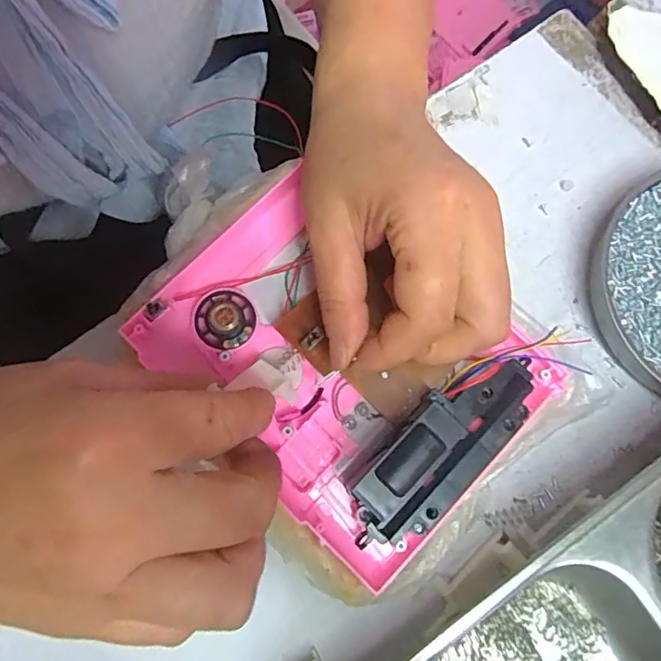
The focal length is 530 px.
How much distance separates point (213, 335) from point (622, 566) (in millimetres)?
208

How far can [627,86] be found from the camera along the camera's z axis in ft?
1.071

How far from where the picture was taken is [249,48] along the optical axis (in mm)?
407

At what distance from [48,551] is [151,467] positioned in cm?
3.3

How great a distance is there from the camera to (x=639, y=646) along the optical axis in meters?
0.249

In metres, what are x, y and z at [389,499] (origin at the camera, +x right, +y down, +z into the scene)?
(0.023, 0.066, 0.208)

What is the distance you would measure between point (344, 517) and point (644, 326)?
18.9cm

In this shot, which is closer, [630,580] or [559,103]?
[630,580]

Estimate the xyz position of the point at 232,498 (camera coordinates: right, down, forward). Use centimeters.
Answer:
(-3.0, 5.1, 16.3)

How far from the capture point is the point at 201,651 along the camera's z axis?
25.5 cm

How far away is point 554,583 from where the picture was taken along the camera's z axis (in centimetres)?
25.5

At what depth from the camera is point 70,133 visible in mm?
237

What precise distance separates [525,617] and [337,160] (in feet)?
0.740

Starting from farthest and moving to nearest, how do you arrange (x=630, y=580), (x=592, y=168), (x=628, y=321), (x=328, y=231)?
(x=592, y=168) > (x=628, y=321) > (x=630, y=580) > (x=328, y=231)

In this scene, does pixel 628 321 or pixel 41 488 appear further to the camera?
pixel 628 321

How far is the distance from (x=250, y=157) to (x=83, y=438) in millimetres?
294

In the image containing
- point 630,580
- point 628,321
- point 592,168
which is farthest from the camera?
point 592,168

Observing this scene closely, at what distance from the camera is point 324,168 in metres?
0.211

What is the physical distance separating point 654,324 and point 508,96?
0.517ft

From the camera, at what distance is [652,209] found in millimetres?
295

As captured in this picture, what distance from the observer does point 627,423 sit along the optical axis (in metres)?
0.284

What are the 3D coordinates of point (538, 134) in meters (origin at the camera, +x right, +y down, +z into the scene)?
(0.123, -0.116, 0.318)

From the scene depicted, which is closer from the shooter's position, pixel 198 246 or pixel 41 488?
pixel 41 488
